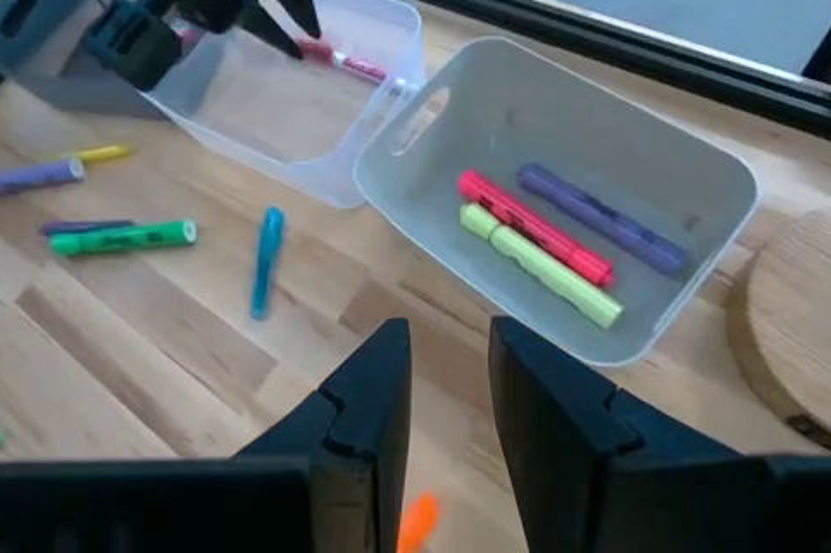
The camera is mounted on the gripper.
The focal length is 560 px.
Going to the lavender marker at (664, 257) and then back again, does the gripper move rightward first, in the camera's view?

Yes.

If arms enter from the left and right edges of the photo and the nearer arm always does the grasp, should the left arm take the yellow-green marker at (174, 233)?

Yes.

If this photo were printed on thin paper and viewed from the front, which side would the yellow-green marker at (174, 233) be on, right or left?

Left.

With the photo rotated by one half turn, is the lavender marker at (664, 257) to the right or left of the orange marker at (423, 510)?

Left.

Reading the image line by line, starting at the top like a page of text, which of the orange marker at (423, 510) or the yellow-green marker at (174, 233) comes earlier?

The yellow-green marker.

